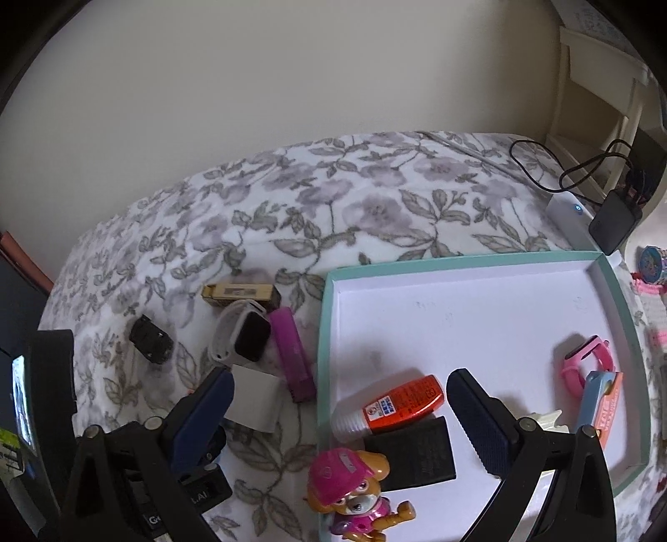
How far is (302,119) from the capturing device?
1.210 feet

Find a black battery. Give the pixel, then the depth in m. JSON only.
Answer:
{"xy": [413, 455], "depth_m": 0.122}

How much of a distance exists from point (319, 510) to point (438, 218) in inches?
10.71

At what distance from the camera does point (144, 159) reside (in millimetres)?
385

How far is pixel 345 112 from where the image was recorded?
361 millimetres

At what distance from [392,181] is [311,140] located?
0.695ft

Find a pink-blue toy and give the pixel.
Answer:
(600, 407)

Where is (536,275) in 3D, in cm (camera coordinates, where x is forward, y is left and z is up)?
(19.2, -19.0, 1.8)

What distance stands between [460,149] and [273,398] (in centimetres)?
40.0

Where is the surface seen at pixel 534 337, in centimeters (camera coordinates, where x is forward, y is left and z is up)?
(16.7, -16.4, -3.6)

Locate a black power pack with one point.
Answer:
[615, 223]

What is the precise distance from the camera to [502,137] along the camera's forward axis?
32.8 centimetres

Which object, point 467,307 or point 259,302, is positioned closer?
point 467,307

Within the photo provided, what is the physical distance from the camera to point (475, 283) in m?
0.201

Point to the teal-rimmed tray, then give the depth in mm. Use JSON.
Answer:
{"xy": [471, 261], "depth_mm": 188}

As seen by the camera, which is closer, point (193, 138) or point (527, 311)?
point (527, 311)

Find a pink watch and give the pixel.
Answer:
(588,361)

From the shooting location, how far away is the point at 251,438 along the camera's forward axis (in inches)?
6.76

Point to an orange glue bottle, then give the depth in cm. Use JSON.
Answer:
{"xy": [390, 407], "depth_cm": 14.8}

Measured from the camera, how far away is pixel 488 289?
0.196 meters

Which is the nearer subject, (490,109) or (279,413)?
(279,413)

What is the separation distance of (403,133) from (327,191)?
0.637 ft

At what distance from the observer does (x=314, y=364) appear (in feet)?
0.640
